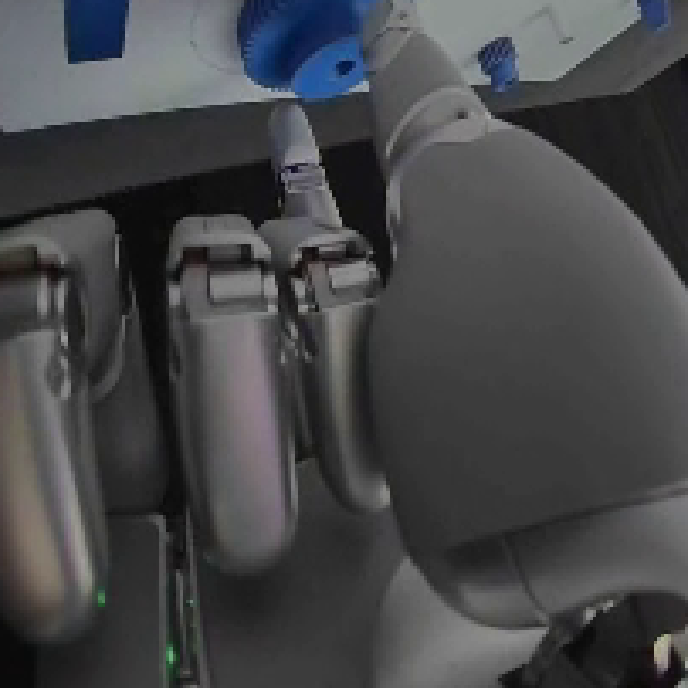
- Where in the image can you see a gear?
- 320,8
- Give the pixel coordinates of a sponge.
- There isn't a sponge in this view.
